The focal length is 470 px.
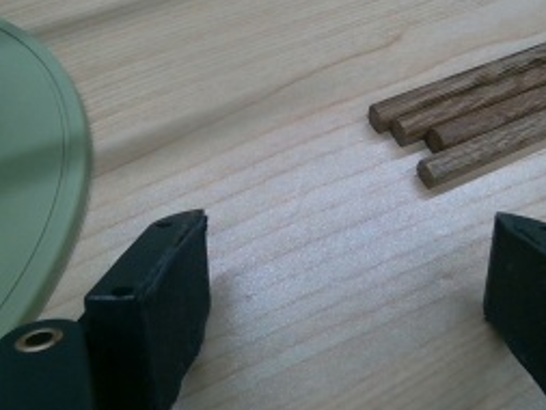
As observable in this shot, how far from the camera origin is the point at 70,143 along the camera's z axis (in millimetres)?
127

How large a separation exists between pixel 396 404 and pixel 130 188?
0.271 feet

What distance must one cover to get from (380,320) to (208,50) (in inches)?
3.90

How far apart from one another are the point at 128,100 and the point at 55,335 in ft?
0.297

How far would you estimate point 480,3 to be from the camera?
15.7 centimetres

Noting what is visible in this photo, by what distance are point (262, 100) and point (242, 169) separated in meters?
0.025

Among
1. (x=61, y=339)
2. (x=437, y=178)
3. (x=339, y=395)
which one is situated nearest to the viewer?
(x=61, y=339)

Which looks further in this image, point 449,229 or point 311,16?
point 311,16

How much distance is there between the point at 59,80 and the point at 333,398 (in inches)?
4.53

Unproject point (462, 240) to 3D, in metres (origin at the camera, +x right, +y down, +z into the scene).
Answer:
(0.046, 0.009, 0.111)

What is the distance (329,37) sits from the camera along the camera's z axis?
0.151 metres

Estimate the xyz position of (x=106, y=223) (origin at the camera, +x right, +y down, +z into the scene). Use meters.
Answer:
(-0.041, 0.005, 0.119)

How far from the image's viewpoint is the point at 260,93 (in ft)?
0.457

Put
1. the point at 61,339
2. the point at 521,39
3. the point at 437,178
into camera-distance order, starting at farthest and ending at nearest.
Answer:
the point at 521,39 → the point at 437,178 → the point at 61,339

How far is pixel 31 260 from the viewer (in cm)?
10.9

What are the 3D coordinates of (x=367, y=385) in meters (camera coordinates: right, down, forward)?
(0.020, 0.037, 0.095)

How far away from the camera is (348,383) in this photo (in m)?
0.095

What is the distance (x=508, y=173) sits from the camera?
0.394 ft

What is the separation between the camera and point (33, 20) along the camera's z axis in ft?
0.530

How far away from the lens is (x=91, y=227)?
0.387 feet

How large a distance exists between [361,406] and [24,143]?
0.107 m

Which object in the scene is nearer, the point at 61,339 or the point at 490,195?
the point at 61,339
